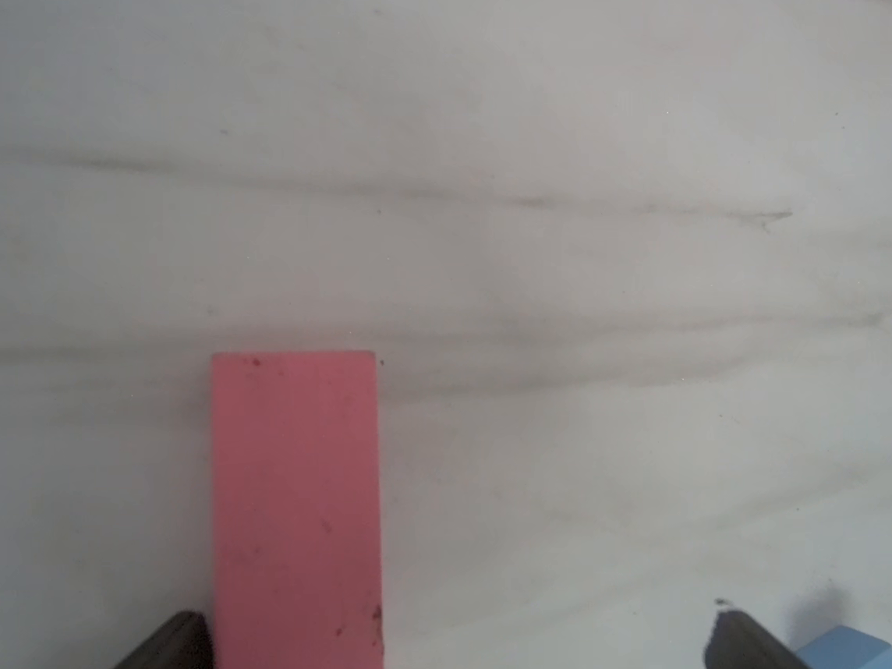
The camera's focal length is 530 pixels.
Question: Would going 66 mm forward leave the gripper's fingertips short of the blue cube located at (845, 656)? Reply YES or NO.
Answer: NO.

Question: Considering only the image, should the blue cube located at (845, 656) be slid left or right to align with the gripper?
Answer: Left.

